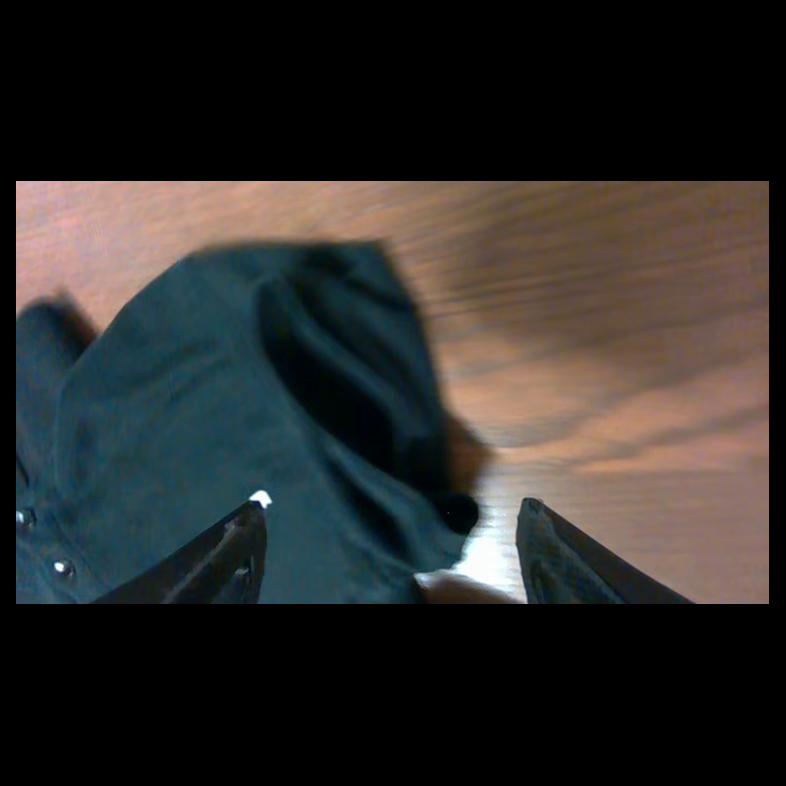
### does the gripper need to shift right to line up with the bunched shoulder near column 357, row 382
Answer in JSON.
{"result": false}

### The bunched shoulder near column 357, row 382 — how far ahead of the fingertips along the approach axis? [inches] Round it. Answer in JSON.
{"result_in": 4}

